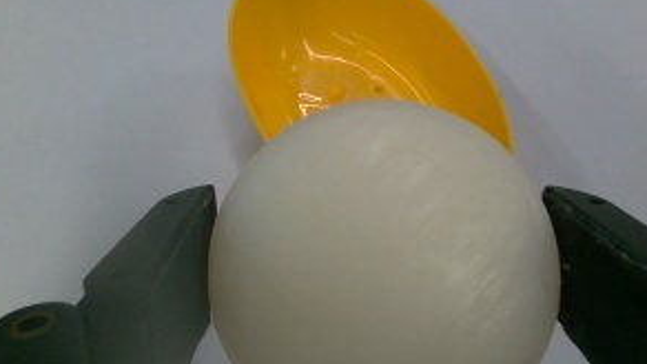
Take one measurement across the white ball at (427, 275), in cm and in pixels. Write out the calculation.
Physical span: about 5.9 cm
Edge pixels: (211, 275), (557, 275)
Span in the image = 557 - 211 = 346 px
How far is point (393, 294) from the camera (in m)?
0.073
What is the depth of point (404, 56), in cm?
18.8
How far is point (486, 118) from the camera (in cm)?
16.6
